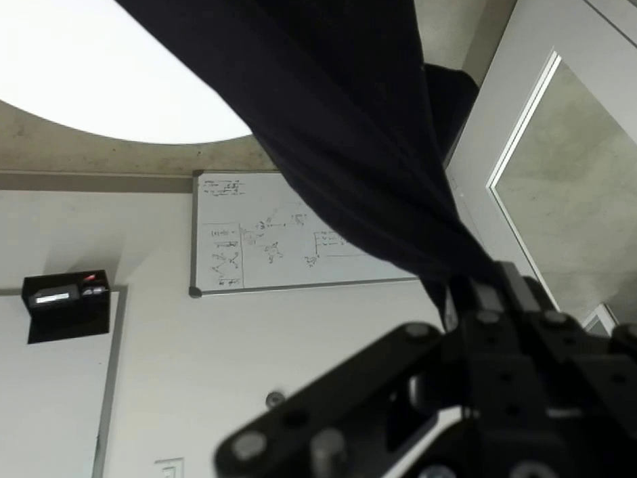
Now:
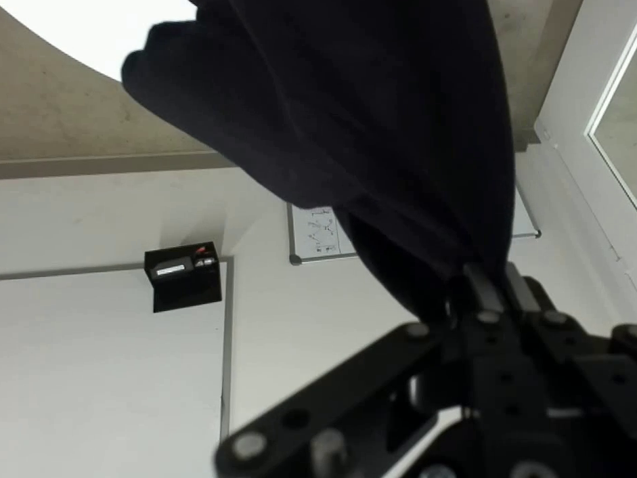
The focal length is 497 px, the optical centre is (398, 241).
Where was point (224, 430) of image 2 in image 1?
[97, 472]
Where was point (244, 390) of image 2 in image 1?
[124, 429]
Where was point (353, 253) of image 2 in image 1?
[258, 288]
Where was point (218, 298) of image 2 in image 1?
[106, 330]
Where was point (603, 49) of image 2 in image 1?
[504, 112]
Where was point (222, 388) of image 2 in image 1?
[99, 429]
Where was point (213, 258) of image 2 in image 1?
[104, 287]
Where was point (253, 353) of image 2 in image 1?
[139, 390]
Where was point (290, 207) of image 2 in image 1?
[196, 237]
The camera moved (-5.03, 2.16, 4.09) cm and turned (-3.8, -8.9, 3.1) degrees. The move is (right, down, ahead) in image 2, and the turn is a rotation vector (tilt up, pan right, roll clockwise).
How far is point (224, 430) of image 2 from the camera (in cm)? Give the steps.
In image 1: (97, 472)
Lens distortion: small
Corrected for the turn = (97, 472) rotated by (3.8, 8.9, -3.1) degrees = (211, 430)
Shift in x = 211 - 224 = -13 px
Pixels from centre = 211 - 398 = -187 px
Depth = (focal length × move right - pixels from centre × move ahead) / shift = (497 × (-5.03) - (-187) × 4.09) / (-13) = (-2499.91 - (-764.83)) / (-13) = -1735.08 / (-13) = 133.5 cm
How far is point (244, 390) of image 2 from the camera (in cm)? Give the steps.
In image 1: (124, 429)
Lens distortion: small
Corrected for the turn = (124, 429) rotated by (3.8, 8.9, -3.1) degrees = (231, 392)
Shift in x = 231 - 244 = -13 px
Pixels from centre = 231 - 398 = -167 px
Depth = (focal length × move right - pixels from centre × move ahead) / shift = (497 × (-5.03) - (-167) × 4.09) / (-13) = (-2499.91 - (-683.03)) / (-13) = -1816.88 / (-13) = 139.8 cm
